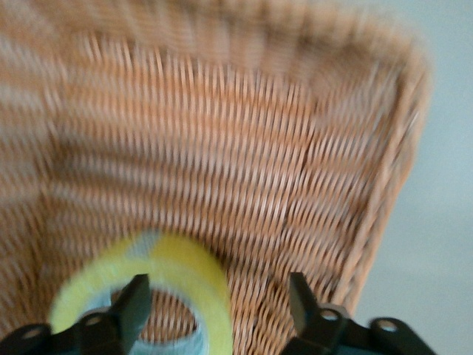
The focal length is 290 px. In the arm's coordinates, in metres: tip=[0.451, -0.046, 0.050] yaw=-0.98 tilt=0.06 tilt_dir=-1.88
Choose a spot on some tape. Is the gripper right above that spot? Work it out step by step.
Tape: at (188, 269)
Spot straight below the gripper: (220, 251)
Error right in the image ≈ -0.017 m
Error up in the image ≈ 0.007 m (measured in the arm's xy plane; from this camera angle, the point appears below the landing spot)
Image right, in the arm's axes = (cos(yaw), sin(yaw)) = (cos(-0.98), sin(-0.98)) = (0.557, -0.830)
Image up, in the arm's axes = (-sin(yaw), cos(yaw)) = (0.830, 0.557)
Move = error right × image right + error up × image up = -0.017 × (0.557, -0.830) + 0.007 × (0.830, 0.557) = (-0.004, 0.018) m
Target = tip + move = (0.451, -0.046) + (-0.004, 0.018) = (0.447, -0.028) m
Distance to move = √((-0.004)² + 0.018²) = 0.018 m
Lined up (within 0.02 m)? 0.018 < 0.02, so yes
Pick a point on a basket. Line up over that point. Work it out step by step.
Basket: at (258, 149)
Spot straight below the gripper: (220, 251)
Error right in the image ≈ 0.028 m
Error up in the image ≈ 0.074 m
Image right, in the arm's axes = (cos(yaw), sin(yaw)) = (cos(-0.98), sin(-0.98)) = (0.557, -0.830)
Image up, in the arm's axes = (-sin(yaw), cos(yaw)) = (0.830, 0.557)
Move = error right × image right + error up × image up = 0.028 × (0.557, -0.830) + 0.074 × (0.830, 0.557) = (0.077, 0.018) m
Target = tip + move = (0.451, -0.046) + (0.077, 0.018) = (0.528, -0.028) m
Distance to move = √(0.077² + 0.018²) = 0.079 m
Lined up before the move (within 0.02 m)? 0.079 ≥ 0.02, so no
